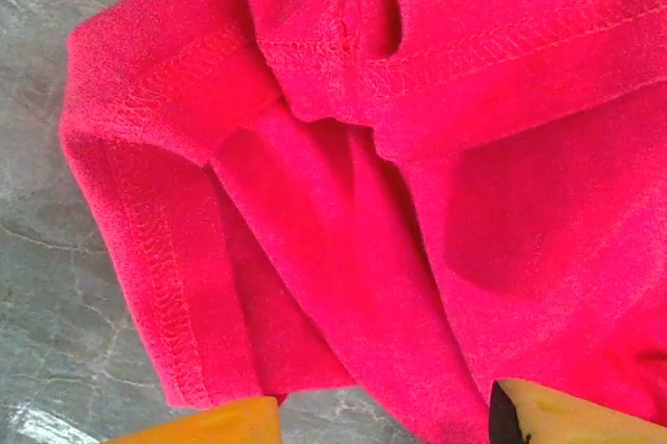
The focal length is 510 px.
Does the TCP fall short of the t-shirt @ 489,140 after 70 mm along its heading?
No.

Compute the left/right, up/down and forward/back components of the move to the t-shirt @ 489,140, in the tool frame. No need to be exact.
You'd move 2 cm right, 4 cm up and 3 cm forward.

